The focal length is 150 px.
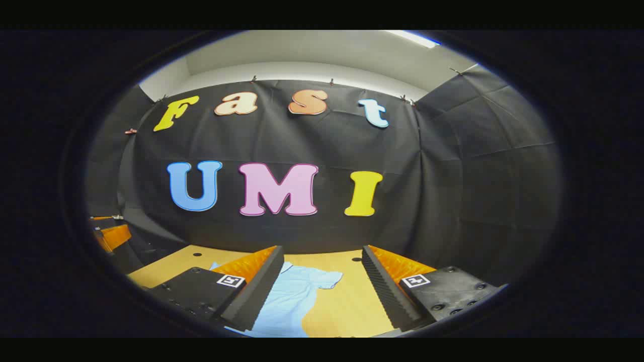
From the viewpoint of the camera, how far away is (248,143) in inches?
18.83

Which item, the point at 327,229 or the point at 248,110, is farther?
the point at 327,229

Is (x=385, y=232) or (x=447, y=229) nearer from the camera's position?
(x=447, y=229)

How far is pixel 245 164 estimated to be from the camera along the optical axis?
494 millimetres

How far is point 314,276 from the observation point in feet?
1.48

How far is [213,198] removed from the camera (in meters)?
0.51

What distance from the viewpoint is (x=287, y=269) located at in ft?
1.58

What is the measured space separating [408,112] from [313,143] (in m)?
0.52

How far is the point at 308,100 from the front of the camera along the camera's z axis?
19.02 inches

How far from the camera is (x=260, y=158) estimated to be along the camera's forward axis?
0.51m

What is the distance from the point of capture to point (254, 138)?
47.7 cm

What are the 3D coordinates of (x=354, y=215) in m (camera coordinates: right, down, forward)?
(0.139, 0.110, 0.646)

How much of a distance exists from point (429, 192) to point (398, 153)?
265 mm

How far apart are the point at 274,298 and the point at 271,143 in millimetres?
576

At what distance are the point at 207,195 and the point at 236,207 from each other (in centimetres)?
15.2

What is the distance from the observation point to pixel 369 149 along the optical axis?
1.899 feet

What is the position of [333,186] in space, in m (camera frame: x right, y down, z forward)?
(0.043, -0.030, 0.592)

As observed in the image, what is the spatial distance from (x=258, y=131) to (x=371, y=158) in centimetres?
45.5

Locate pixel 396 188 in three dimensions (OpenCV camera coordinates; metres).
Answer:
(0.344, -0.026, 0.649)

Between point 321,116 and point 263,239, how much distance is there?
62.4 cm
